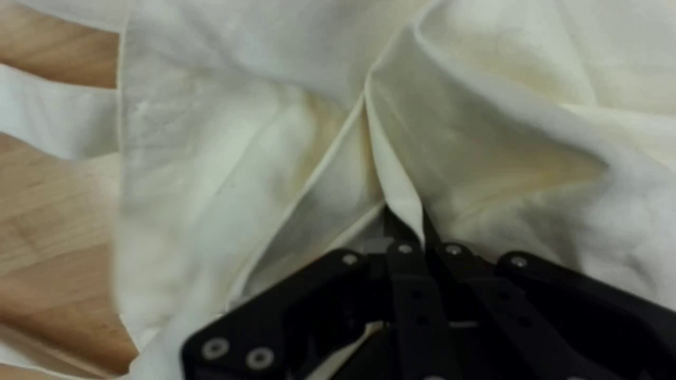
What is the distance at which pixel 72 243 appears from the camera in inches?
7.36

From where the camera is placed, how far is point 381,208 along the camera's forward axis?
0.535ft

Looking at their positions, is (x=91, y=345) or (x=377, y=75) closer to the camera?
(x=377, y=75)

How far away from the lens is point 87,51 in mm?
154

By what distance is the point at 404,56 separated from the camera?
0.14 meters

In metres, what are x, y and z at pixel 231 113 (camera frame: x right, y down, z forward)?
(-0.045, -0.032, 0.161)

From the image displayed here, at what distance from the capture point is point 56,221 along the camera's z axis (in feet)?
0.60

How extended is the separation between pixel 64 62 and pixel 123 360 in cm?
15.8

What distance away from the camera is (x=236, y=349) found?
83mm

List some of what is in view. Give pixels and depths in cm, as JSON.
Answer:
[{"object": "bag", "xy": [174, 200], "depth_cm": 17.7}]

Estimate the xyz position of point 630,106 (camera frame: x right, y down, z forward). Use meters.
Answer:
(0.112, -0.032, 0.149)

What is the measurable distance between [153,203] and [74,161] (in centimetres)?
3.7

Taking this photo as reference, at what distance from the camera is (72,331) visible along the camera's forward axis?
20.8cm

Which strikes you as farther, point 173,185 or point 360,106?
point 173,185

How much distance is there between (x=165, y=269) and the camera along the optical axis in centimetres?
18.9

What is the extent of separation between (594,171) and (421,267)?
7.5 centimetres

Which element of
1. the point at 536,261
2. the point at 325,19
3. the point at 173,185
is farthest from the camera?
the point at 173,185

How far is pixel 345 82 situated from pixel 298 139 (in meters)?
0.03
